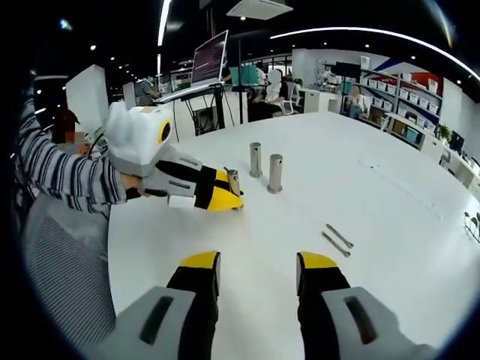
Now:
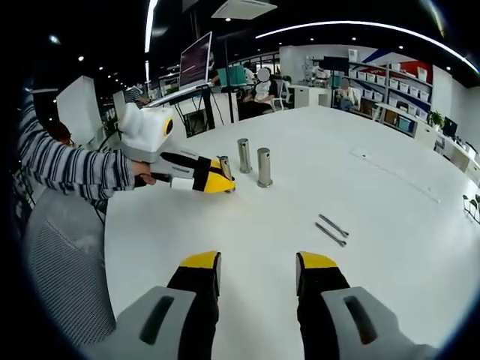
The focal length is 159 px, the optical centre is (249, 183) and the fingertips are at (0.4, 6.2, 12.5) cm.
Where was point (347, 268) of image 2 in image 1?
[351, 276]
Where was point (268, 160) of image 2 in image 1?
[280, 166]
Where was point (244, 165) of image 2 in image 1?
[254, 169]
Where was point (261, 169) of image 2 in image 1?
[273, 175]
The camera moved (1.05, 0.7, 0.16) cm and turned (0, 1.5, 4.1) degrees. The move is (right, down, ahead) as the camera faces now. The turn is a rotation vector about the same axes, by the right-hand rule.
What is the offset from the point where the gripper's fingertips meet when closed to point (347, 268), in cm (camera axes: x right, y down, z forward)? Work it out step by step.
Same point in image 1: (351, 276)
Lens distortion: too large to triangulate
Depth ≈ 13.9 cm
Right of the camera ≈ 11.3 cm
Down from the camera ≈ 9.8 cm
Offset = (right, down, depth) - fingertips = (11.3, 9.8, 13.9) - (0.4, 6.2, 12.5) = (10.9, 3.6, 1.4) cm
If I closed now, would that point be between the fingertips? no
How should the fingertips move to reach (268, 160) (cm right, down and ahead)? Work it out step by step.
Same point in image 1: (280, 166)
Lens distortion: small
With the camera's turn undone = (280, 166) rotated by (0, -1.5, -4.1) degrees = (274, 164)
Disparity in x = 274 - 268 = 6 px, too small to triangulate
Depth ≈ 24.3 cm
Right of the camera = (x - centre x) · depth / focal length = (268 - 249) · 24.3 / 159 = 2.9 cm
Down from the camera = (y - centre y) · depth / focal length = (160 - 183) · 24.3 / 159 = -3.5 cm
Offset = (right, down, depth) - fingertips = (2.9, -3.5, 24.3) - (0.4, 6.2, 12.5) = (2.5, -9.7, 11.8) cm
If I closed now, would that point be between the fingertips? no
